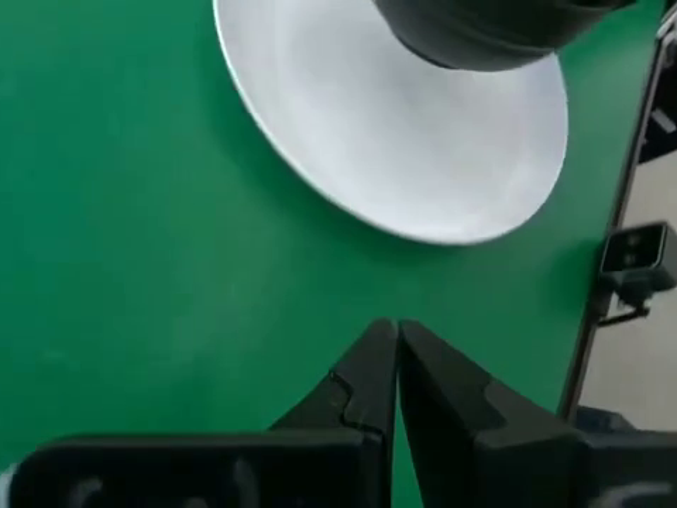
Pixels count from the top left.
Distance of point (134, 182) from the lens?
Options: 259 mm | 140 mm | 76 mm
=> 259 mm
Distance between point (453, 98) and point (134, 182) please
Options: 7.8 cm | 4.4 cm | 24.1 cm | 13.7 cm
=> 24.1 cm
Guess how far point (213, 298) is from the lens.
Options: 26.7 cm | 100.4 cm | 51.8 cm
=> 26.7 cm
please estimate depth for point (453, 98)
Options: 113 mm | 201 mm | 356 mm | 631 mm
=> 356 mm
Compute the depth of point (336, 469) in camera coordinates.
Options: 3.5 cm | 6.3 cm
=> 3.5 cm
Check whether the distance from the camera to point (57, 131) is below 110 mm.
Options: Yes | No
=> No
